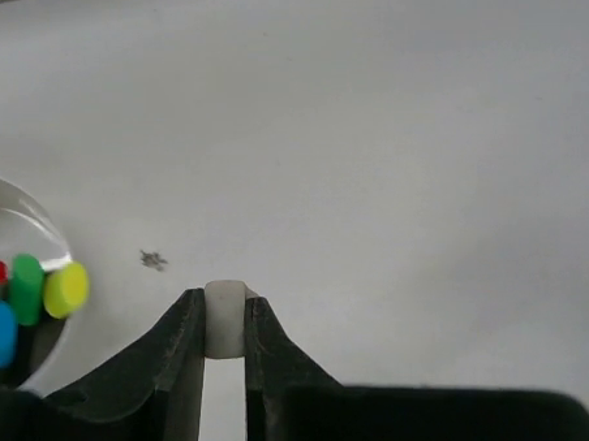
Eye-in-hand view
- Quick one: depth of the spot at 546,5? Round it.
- Looks like 61cm.
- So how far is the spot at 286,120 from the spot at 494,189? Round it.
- Roughly 21cm in a straight line.
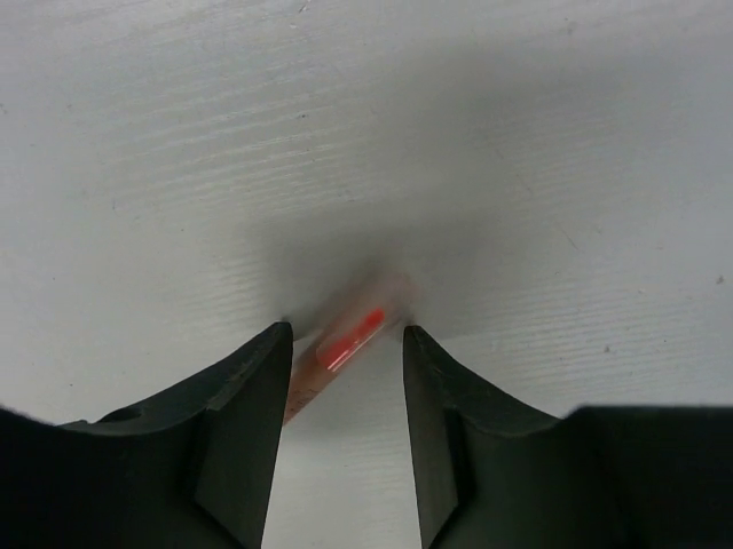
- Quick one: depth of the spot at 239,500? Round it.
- Looks like 9cm.
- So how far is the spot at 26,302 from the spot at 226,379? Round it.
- Roughly 9cm in a straight line.
